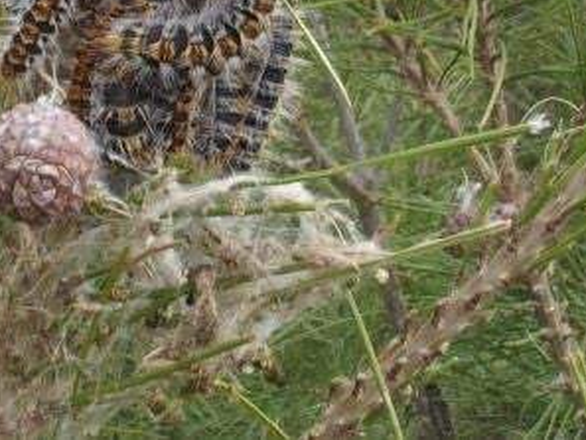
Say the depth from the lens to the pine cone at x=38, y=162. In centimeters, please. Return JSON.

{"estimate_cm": 24.6}

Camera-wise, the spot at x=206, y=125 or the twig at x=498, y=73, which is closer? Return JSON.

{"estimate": "spot at x=206, y=125"}

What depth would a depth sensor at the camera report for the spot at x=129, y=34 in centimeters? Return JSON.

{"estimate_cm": 26.4}

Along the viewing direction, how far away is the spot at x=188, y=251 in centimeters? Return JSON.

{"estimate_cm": 27.6}

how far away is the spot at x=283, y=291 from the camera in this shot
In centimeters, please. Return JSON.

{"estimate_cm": 27.1}

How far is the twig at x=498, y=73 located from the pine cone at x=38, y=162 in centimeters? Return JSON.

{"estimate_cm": 13.8}

